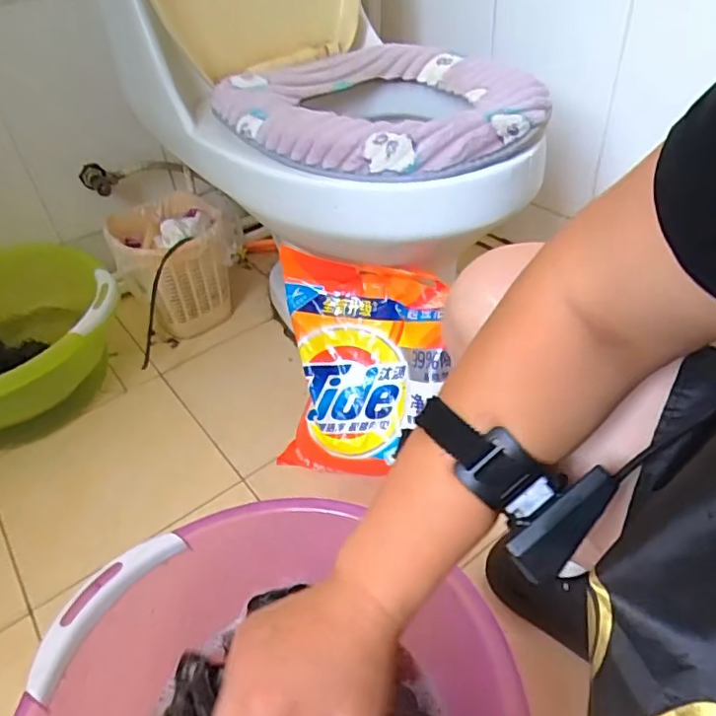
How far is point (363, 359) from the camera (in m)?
0.730
